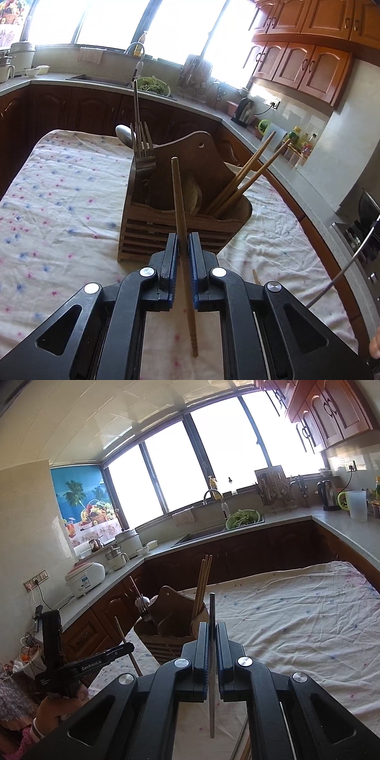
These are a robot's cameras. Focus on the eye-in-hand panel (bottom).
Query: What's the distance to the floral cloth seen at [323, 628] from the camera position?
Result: Roughly 0.29 m from the viewpoint.
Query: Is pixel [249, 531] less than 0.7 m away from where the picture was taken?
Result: No
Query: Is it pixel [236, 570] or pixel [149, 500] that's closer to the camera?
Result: Pixel [236, 570] is nearer the lens.
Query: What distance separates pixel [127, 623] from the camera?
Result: It's about 1.30 m away.
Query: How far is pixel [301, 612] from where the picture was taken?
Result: 0.37 m, roughly.
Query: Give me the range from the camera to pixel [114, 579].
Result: 1.30 m, roughly.
